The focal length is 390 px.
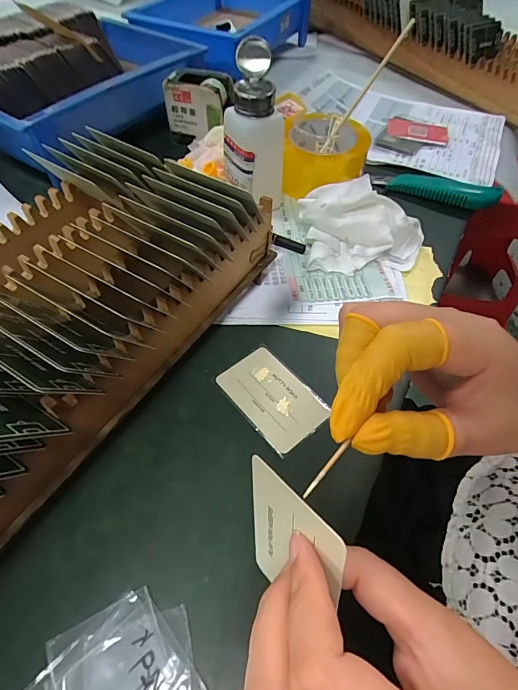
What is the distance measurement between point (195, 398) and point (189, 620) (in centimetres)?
14.5

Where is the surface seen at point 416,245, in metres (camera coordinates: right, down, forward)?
(0.169, -0.107, 0.415)

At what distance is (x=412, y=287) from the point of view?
1.284 ft

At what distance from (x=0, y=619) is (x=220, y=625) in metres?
0.127

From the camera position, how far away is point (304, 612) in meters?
0.126

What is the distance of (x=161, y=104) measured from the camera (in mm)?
490

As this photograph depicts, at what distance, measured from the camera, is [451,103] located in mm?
601

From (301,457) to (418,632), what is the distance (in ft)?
0.478

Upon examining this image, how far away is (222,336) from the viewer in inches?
13.78

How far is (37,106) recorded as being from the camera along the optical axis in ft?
1.431

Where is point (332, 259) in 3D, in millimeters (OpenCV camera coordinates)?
(76, -88, 399)

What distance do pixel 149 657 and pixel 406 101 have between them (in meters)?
0.748

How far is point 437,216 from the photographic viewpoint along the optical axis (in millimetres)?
458

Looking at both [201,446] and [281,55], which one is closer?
[201,446]

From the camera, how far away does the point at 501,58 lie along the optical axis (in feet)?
1.964

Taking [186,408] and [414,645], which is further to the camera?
[186,408]

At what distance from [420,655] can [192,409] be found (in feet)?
0.676

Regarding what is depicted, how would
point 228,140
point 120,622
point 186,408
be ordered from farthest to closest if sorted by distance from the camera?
1. point 228,140
2. point 186,408
3. point 120,622

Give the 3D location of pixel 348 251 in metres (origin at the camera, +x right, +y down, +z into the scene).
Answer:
(0.094, -0.099, 0.404)

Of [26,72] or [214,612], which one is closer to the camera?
[214,612]

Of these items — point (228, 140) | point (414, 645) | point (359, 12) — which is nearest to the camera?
point (414, 645)

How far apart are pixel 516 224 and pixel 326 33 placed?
67.0 cm

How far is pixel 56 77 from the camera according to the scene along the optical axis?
1.472 feet
